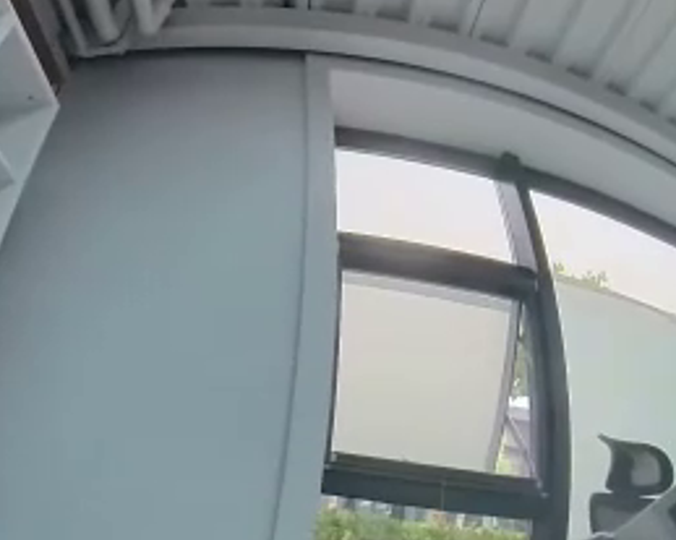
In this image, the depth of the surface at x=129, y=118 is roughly 139 centimeters.
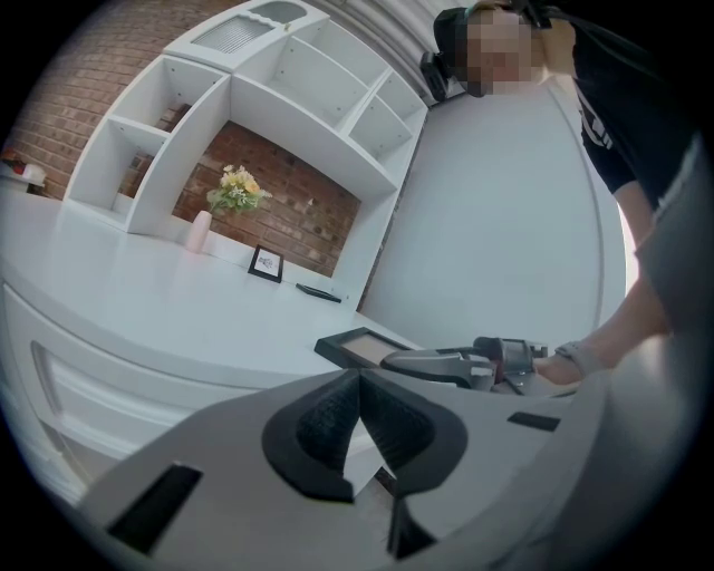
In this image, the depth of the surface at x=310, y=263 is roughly 79 centimeters.
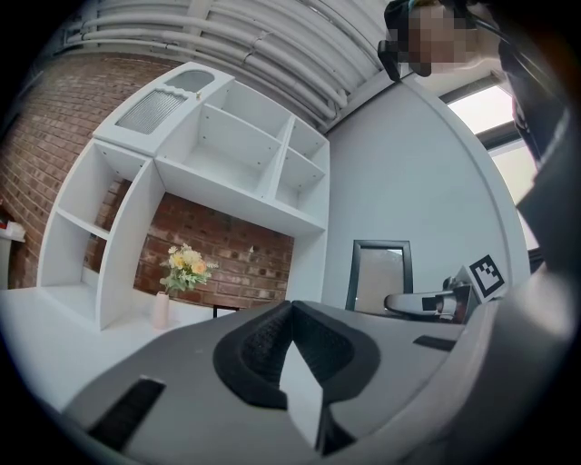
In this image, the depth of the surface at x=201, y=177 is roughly 35 centimeters.
